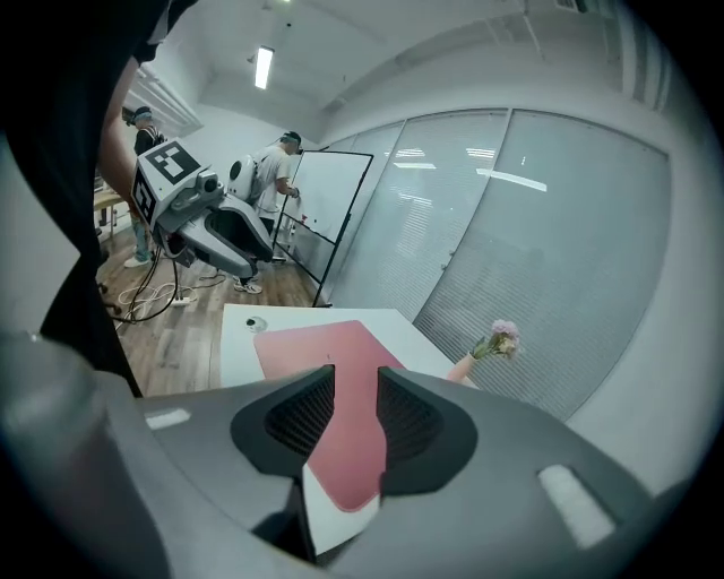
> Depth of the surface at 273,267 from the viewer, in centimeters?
256.5 centimeters
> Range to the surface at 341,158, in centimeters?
161.1 centimeters
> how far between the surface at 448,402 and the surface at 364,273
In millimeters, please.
1639 millimeters
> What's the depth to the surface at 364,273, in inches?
66.6 inches
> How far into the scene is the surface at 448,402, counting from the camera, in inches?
2.4 inches
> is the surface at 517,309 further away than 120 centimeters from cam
no
